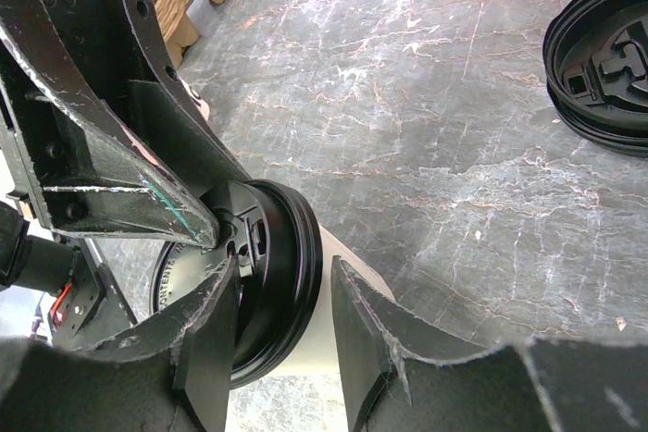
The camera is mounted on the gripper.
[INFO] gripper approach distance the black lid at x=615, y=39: 10.8 centimeters
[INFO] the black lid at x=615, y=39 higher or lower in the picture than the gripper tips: Higher
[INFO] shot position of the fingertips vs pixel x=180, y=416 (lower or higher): Higher
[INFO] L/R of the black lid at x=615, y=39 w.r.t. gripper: Right
